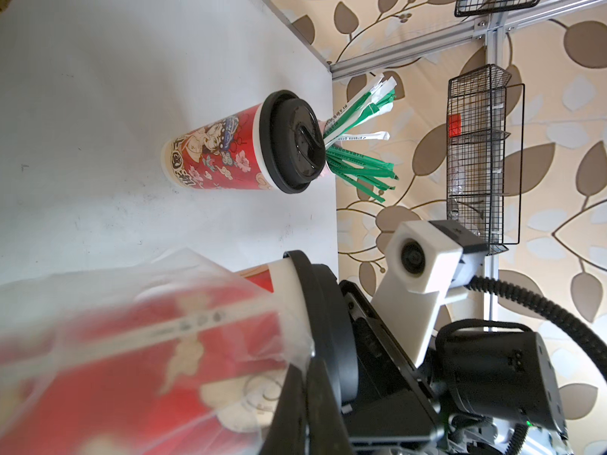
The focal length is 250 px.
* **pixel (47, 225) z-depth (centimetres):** 21.7
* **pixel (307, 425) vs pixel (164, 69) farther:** pixel (164, 69)
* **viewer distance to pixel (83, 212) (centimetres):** 23.7
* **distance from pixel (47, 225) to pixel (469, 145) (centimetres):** 73.0
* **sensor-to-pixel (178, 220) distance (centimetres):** 32.1
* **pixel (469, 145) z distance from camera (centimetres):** 58.6
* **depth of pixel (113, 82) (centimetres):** 25.8
